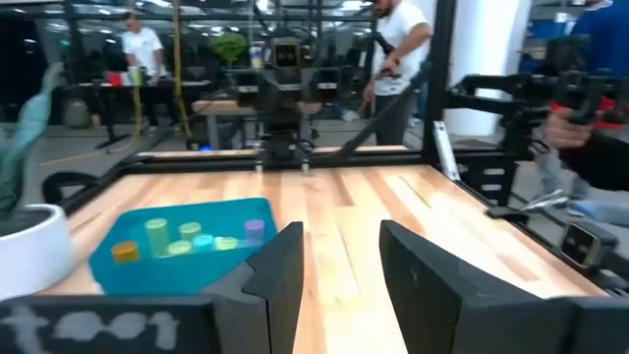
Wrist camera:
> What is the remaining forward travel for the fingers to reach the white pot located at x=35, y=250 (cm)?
20.4 centimetres.
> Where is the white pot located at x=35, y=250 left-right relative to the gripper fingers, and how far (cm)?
Left 32.3 centimetres.
